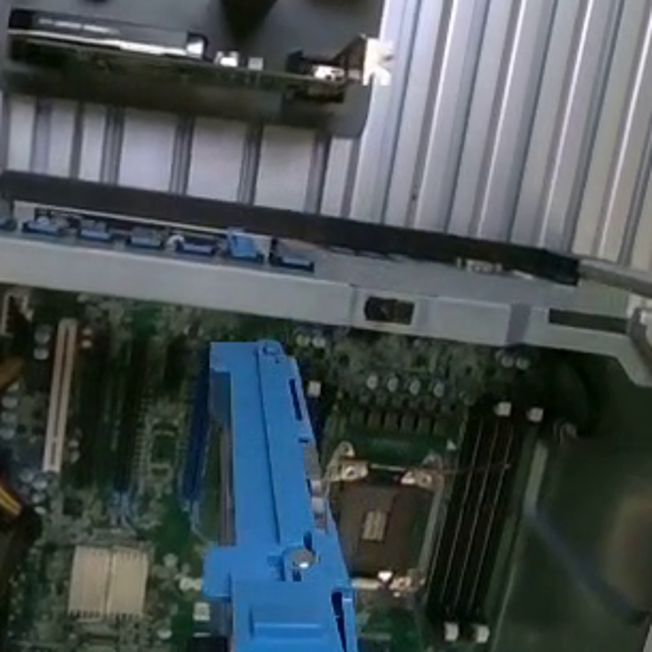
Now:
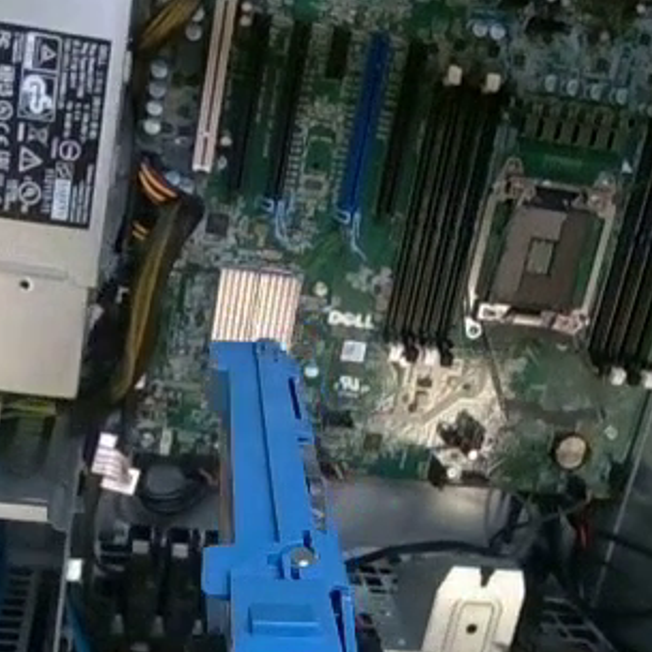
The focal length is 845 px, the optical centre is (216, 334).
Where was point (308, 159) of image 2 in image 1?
[154, 450]
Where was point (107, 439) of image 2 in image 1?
out of view
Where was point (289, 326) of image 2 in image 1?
[142, 593]
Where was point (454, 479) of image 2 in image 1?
out of view
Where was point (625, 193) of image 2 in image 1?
[451, 468]
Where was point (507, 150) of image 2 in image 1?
[338, 437]
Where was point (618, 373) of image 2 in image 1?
[452, 629]
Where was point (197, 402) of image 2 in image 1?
out of view
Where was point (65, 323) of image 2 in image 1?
out of view
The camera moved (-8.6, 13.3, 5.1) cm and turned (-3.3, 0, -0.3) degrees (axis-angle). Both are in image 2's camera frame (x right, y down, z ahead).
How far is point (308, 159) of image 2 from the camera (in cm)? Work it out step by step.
Same point in image 1: (154, 450)
Lens distortion: small
With the camera's turn undone = (154, 450) rotated by (3.3, 0, 0.3) degrees = (154, 400)
Disparity in y = 400 − 159 = 241 px
Pixels from centre = 400 − 334 = 66 px
Depth = (focal length × move down − pixels from centre × move ahead) / disparity = (845 × 13.3 − 66 × 5.1) / 241 = (11238.5 − 336.6) / 241 = 10901.9 / 241 = 45.2 cm
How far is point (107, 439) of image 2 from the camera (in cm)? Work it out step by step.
Same point in image 1: out of view, so can't triangulate
Depth by eye ≈ 42.5 cm
